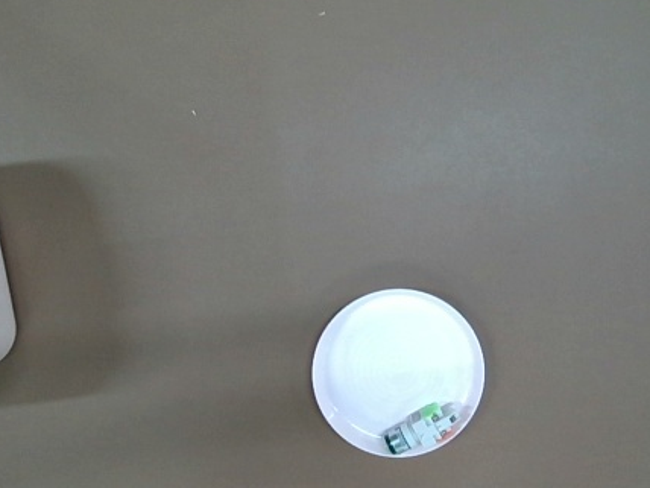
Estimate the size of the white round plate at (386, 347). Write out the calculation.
Actual size ≈ 18.8 cm
Edges: (312, 373), (485, 373)
Size in pixels = 485 - 312 = 173 px
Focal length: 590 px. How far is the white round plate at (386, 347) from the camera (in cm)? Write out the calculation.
Distance = focal length * actual size / size in pixels = 590 * 18.8 / 173 = 64.1 cm
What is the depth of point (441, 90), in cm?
61.2
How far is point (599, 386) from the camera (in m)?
0.650
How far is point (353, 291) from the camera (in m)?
0.638
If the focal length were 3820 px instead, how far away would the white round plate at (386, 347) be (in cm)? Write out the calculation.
Distance = focal length * actual size / size in pixels = 3820 * 18.8 / 173 = 415.1 cm
